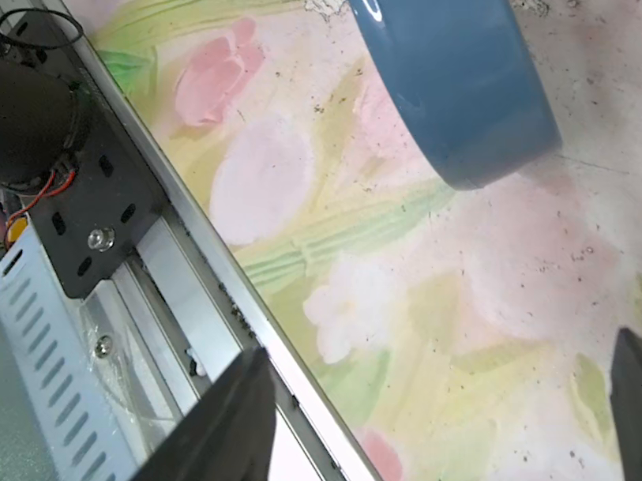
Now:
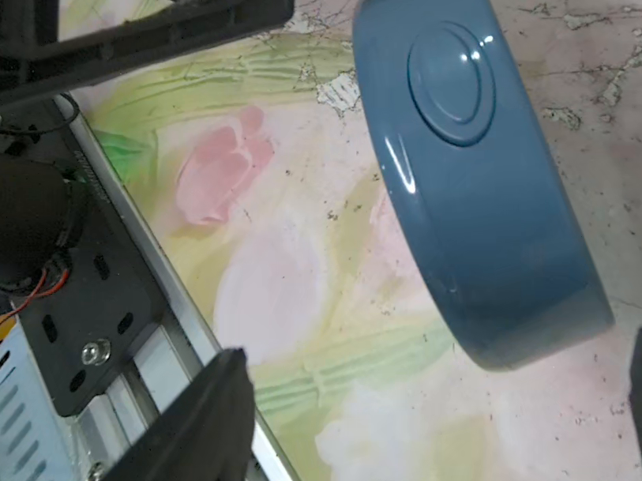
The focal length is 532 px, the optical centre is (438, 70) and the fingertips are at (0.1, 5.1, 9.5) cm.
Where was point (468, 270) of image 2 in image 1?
[426, 81]
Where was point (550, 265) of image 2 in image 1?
[501, 82]
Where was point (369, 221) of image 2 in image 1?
[352, 111]
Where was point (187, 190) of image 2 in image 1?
[185, 97]
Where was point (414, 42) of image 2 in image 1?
out of view
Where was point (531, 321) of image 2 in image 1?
[488, 136]
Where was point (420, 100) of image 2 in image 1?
out of view
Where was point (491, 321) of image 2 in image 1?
[451, 131]
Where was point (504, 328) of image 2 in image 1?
[464, 140]
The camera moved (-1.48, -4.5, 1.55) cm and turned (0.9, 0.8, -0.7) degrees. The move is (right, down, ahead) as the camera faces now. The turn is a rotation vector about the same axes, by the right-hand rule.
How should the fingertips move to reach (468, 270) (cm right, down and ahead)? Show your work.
Match in image 1: (426, 81)
Lens distortion: small
With the camera's turn undone = (426, 81) rotated by (-0.9, -0.8, 0.7) degrees = (418, 89)
Disparity in y = 89 - 270 = -181 px
Pixels from centre = 89 - 70 = 19 px
Depth = (focal length · move down - pixels from centre · move ahead) / disparity = (532 · (-4.5) - 19 · 1.55) / (-181) = (-2394 - 29.45) / (-181) = -2423.45 / (-181) = 13.4 cm
Right of the camera ≈ 0.8 cm
Down from the camera ≈ 4.7 cm
Offset = (right, down, depth) - fingertips = (0.8, 4.7, 13.4) - (0.1, 5.1, 9.5) = (0.7, -0.4, 3.9) cm
Would the fingertips close on that exact spot? no
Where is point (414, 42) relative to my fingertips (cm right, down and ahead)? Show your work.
Match in image 1: out of view, so can't triangulate
Depth ≈ 13.5 cm
Right of the camera = (x - centre x) · depth / focal length = (414 - 438) · 13.5 / 532 = -0.6 cm
Down from the camera = (y - centre y) · depth / focal length = (42 - 70) · 13.5 / 532 = -0.7 cm
Offset = (right, down, depth) - fingertips = (-0.6, -0.7, 13.5) - (0.1, 5.1, 9.5) = (-0.7, -5.8, 4.0) cm
Would the fingertips close on that exact spot? no
